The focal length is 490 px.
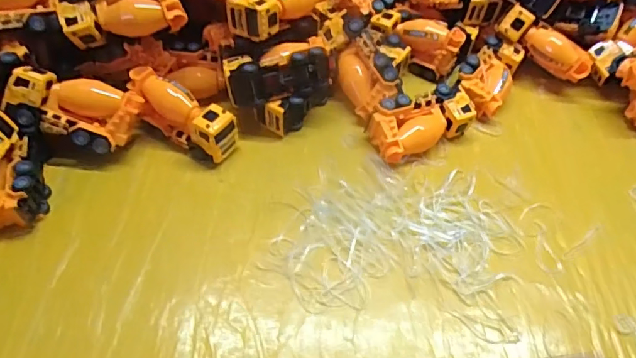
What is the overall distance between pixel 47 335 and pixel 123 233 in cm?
9.3

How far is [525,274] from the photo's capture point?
39.9 cm

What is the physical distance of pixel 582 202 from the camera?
0.453 meters

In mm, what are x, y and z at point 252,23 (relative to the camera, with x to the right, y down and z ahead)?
(-59, -139, 436)

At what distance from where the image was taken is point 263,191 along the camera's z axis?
0.436 meters

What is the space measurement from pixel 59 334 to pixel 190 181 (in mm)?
158

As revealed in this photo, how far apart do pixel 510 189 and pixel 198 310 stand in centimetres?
29.8

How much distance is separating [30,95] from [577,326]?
0.478 meters

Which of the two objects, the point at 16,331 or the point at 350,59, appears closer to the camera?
the point at 16,331

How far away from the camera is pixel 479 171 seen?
1.549 feet

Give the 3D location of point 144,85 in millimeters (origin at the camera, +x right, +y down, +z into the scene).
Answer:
(-156, -84, 442)

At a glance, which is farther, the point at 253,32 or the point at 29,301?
the point at 253,32

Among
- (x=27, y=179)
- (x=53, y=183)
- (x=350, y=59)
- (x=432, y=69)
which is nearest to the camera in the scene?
(x=27, y=179)

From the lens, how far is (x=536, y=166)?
0.481 m

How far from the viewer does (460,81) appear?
19.77 inches

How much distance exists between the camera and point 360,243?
15.81 inches

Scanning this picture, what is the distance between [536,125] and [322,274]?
29.4 cm

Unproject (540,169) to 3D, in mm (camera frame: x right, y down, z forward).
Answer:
(218, -9, 479)

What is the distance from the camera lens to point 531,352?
0.358m

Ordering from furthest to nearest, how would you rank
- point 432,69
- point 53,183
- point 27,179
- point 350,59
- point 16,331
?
1. point 432,69
2. point 350,59
3. point 53,183
4. point 27,179
5. point 16,331

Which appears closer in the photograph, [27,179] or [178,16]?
[27,179]

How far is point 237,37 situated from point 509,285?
32.2cm

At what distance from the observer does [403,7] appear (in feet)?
1.908
